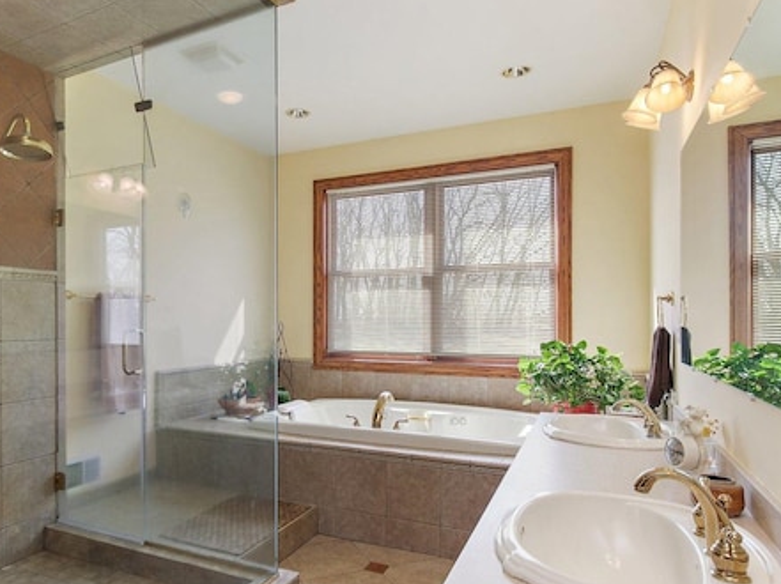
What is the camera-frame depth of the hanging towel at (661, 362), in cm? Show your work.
Opposite edges: (664, 326), (658, 408)
Actual span parallel to the image plane ≈ 35.7 cm
Span in pixels = √((664 − 658)² + (408 − 326)²) = 82 px
Focal length ≈ 530 px
Distance from the camera = focal length × actual span ÷ span in pixels = 530 × 35.7 ÷ 82 = 230.7 cm
